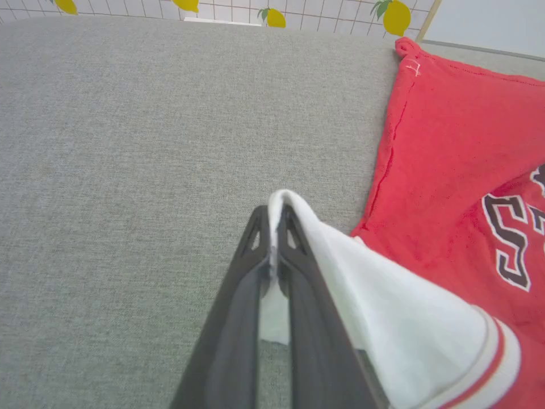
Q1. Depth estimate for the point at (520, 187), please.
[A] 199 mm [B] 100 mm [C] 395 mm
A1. [A] 199 mm

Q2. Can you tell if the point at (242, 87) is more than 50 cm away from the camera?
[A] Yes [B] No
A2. [B] No

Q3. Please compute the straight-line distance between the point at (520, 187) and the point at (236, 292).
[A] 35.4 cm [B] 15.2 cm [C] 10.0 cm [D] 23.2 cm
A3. [D] 23.2 cm

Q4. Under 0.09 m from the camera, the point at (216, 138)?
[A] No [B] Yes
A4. [A] No

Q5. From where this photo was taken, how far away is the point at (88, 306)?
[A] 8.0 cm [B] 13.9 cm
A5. [B] 13.9 cm

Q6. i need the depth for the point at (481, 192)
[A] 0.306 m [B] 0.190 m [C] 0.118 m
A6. [B] 0.190 m

